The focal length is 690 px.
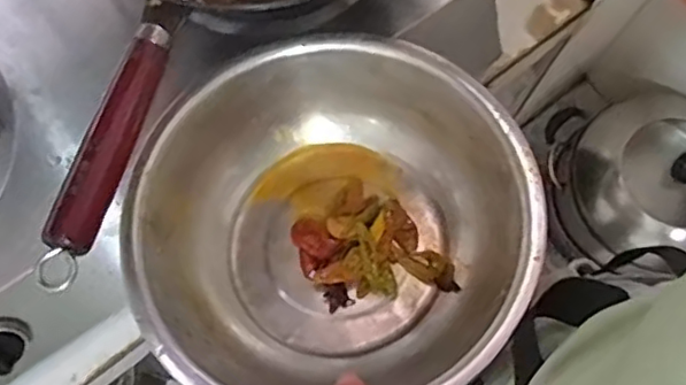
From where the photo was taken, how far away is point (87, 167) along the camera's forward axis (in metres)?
0.453

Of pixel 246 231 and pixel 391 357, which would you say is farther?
pixel 246 231

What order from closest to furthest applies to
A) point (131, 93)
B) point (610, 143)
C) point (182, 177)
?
1. point (131, 93)
2. point (182, 177)
3. point (610, 143)

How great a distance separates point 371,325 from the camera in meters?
0.532

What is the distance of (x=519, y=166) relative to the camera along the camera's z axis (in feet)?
1.583

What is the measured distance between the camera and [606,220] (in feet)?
3.597

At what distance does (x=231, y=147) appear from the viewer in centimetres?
54.8

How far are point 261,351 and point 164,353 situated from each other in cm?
7.7

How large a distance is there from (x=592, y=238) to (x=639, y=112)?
0.221 meters

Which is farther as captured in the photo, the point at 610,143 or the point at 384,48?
the point at 610,143

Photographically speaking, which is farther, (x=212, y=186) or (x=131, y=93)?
(x=212, y=186)

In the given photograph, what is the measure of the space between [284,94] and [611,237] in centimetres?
69.5

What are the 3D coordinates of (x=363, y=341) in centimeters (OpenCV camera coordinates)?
(1.6, 11.2, 52.4)

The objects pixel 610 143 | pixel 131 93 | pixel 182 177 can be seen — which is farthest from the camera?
pixel 610 143

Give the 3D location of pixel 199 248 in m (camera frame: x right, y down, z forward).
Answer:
(-0.110, 0.043, 0.530)

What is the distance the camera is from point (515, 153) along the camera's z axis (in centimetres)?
48.6

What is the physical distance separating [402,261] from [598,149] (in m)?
0.700

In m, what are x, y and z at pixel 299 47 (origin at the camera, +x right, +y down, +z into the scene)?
(-0.034, -0.113, 0.529)

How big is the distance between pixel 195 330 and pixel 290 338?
7.6 cm

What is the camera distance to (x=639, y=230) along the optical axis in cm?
104.8

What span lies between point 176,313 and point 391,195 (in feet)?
0.644

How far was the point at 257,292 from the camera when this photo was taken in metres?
0.552

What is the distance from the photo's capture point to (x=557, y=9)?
775 mm
